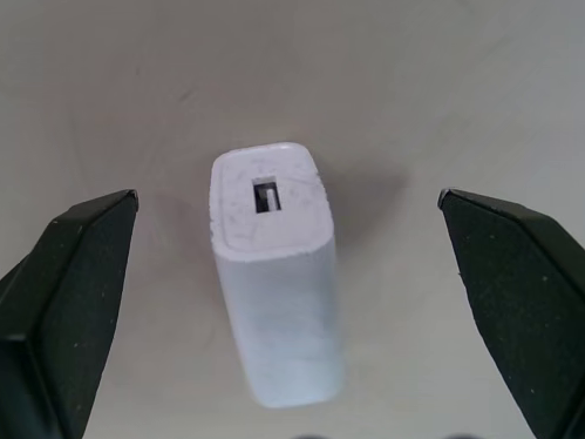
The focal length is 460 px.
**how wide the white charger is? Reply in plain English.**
To fit around the white charger, the fingers should spread 0.022 meters.

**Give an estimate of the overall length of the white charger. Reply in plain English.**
Lengthwise, the white charger comes in at around 0.059 meters.

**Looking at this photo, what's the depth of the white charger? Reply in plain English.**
The z-distance from the camera to the white charger is 0.085 meters.

